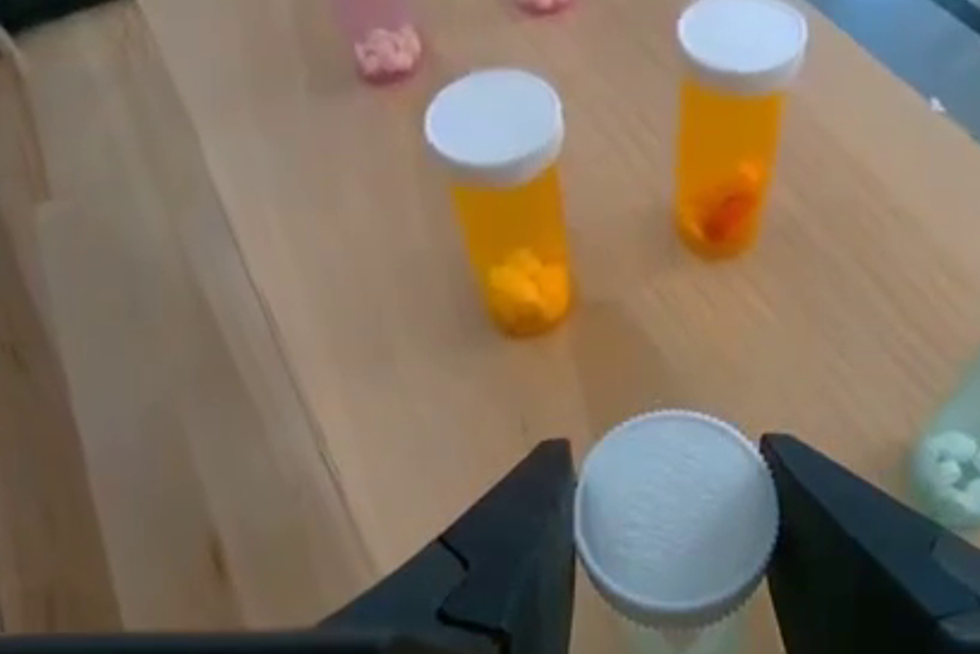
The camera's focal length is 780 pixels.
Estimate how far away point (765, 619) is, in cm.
15.7
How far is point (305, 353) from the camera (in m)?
0.193
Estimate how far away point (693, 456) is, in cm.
9.6
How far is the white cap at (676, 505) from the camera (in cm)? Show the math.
True size ~ 2.6 cm
Endpoints: (676, 410), (676, 626)
Size in the image = 626 - 410 = 216 px
Depth = focal length * true size / size in the image = 780 * 2.6 / 216 = 9.4 cm
